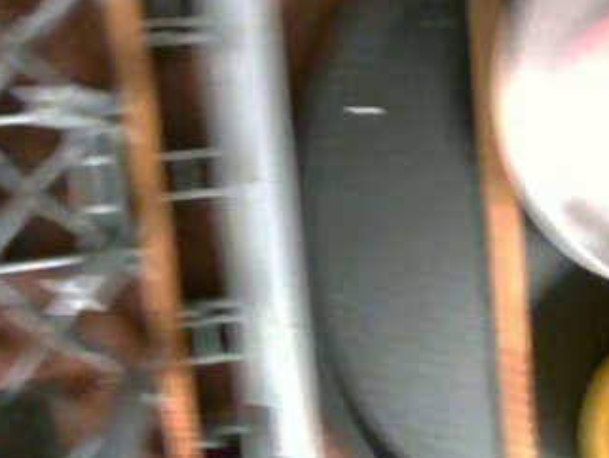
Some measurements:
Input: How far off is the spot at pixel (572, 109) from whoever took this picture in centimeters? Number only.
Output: 26.9
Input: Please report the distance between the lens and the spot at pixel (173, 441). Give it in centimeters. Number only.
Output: 24.8
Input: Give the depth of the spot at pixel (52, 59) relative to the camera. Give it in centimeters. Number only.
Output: 23.6
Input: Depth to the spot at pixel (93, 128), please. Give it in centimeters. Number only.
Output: 23.7
